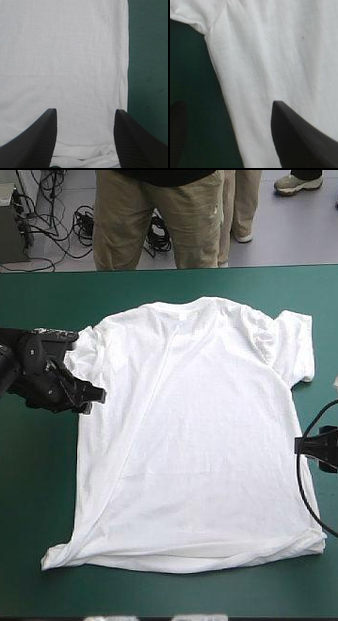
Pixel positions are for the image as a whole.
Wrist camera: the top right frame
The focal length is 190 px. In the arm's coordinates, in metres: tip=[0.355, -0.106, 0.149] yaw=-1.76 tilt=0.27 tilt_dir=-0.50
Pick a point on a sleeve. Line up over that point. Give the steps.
Sleeve: pixel (179, 2)
Going straight down, the gripper lands at: (224, 89)
Error right in the picture: about -0.037 m
Error up in the picture: about 0.081 m
Picture right, in the arm's axes = (cos(yaw), sin(yaw)) = (cos(-1.76), sin(-1.76)) = (-0.188, -0.982)
Picture up, in the arm's axes = (-sin(yaw), cos(yaw)) = (0.982, -0.188)
Move = error right * picture right + error up * picture up = -0.037 * (-0.188, -0.982) + 0.081 * (0.982, -0.188) = (0.086, 0.021) m
New position = tip + move = (0.355, -0.106) + (0.086, 0.021) = (0.441, -0.085) m
Length of the move = sqrt(0.086^2 + 0.021^2) = 0.089 m
Lined up to begin with (within 0.02 m)? 0.089 >= 0.02, so no
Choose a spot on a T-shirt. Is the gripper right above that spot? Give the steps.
T-shirt: pixel (282, 49)
Going straight down, the gripper lands at: (224, 89)
Error right in the picture: about 0.056 m
Error up in the picture: about 0.036 m
Picture right, in the arm's axes = (cos(yaw), sin(yaw)) = (cos(-1.76), sin(-1.76)) = (-0.188, -0.982)
Picture up, in the arm's axes = (-sin(yaw), cos(yaw)) = (0.982, -0.188)
Move = error right * picture right + error up * picture up = 0.056 * (-0.188, -0.982) + 0.036 * (0.982, -0.188) = (0.025, -0.062) m
New position = tip + move = (0.355, -0.106) + (0.025, -0.062) = (0.380, -0.168) m
Length of the move = sqrt(0.025^2 + (-0.062)^2) = 0.067 m
Lined up (within 0.02 m)? 0.067 >= 0.02, so no
